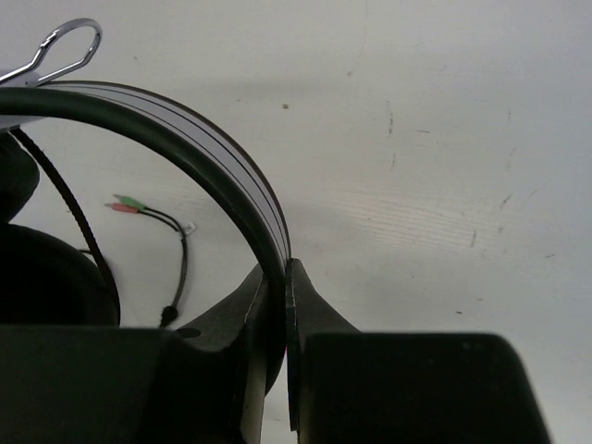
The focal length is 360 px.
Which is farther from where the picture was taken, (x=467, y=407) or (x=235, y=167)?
(x=235, y=167)

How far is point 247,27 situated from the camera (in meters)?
0.404

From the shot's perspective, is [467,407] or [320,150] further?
[320,150]

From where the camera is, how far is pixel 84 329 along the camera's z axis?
0.117 ft

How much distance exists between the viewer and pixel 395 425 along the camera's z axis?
3.0 centimetres

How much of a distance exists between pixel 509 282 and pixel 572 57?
208 millimetres

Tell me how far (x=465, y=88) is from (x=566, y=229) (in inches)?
6.17

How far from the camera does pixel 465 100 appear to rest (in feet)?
1.119

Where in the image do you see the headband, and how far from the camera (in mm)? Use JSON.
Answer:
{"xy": [213, 162], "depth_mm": 109}

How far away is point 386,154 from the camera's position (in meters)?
0.358

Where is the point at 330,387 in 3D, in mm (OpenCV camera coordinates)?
(3, 14, 32)

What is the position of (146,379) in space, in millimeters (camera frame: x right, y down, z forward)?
(-13, 14, 32)

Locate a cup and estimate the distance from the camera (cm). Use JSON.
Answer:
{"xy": [42, 277], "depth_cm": 15.6}

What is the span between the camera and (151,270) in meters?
0.419

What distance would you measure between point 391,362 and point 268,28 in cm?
43.4

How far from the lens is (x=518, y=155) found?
0.327 meters

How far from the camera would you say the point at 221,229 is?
0.399m

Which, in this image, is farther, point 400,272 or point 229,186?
point 400,272

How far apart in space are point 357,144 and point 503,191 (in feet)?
0.466
